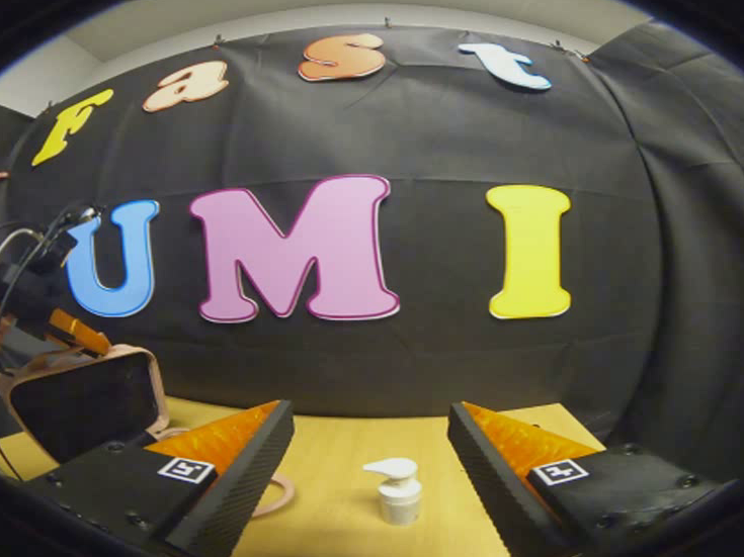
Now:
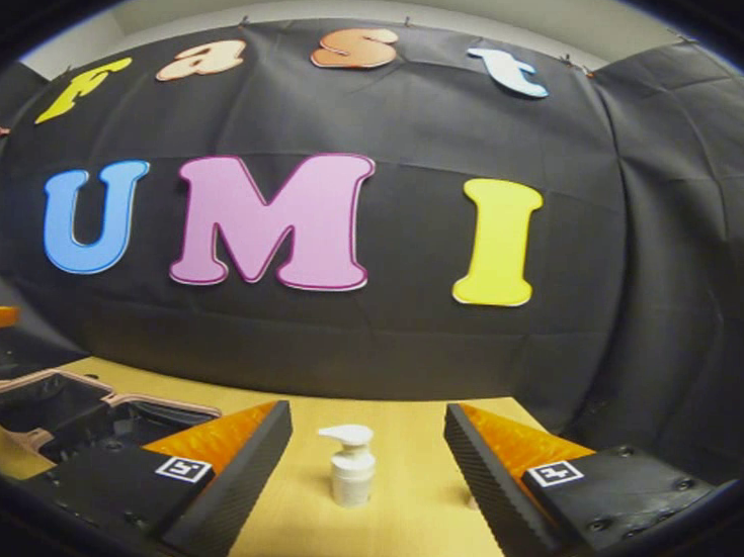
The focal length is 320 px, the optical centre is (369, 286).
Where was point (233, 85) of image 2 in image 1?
[224, 110]
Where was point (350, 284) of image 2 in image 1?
[383, 311]
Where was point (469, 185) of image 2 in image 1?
[491, 194]
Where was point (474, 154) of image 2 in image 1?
[490, 159]
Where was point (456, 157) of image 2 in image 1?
[471, 165]
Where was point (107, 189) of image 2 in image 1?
[122, 232]
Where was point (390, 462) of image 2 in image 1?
[436, 483]
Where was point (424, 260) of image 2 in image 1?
[456, 279]
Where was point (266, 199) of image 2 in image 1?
[284, 231]
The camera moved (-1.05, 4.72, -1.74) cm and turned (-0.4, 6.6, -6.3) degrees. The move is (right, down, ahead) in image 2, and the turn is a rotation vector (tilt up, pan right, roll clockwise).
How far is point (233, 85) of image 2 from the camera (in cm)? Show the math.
Same point in image 1: (224, 110)
Lens distortion: too large to triangulate
Depth ≈ 52.4 cm
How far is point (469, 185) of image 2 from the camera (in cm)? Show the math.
Same point in image 1: (491, 194)
Lens distortion: too large to triangulate
Depth ≈ 55.9 cm
